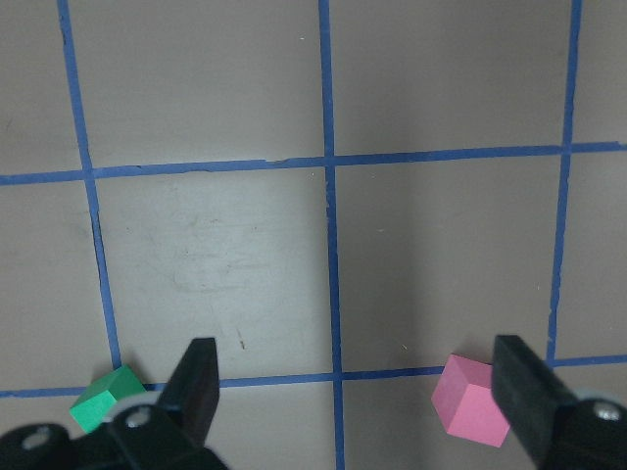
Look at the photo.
Q: Swiping on a touchscreen showing this image from the green cube at pixel column 120, row 384 straight over to the pink cube at pixel column 468, row 413, would the swipe go right or left?
A: right
Q: If this photo were mirrored top-to-bottom, would the pink cube at pixel column 468, row 413 appear on the right or left of the green cube at pixel column 120, row 384?
A: right
